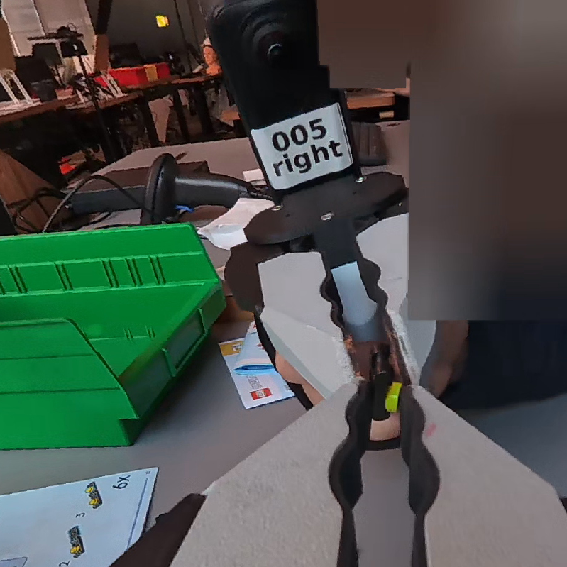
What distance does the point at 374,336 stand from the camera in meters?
0.247

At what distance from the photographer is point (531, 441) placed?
13.22 inches

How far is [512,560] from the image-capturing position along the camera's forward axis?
70mm

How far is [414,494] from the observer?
9.9 cm

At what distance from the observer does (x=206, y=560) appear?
0.078 metres

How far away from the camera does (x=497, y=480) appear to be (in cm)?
8.8

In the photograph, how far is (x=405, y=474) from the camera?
0.325 meters

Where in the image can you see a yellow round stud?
(391, 397)
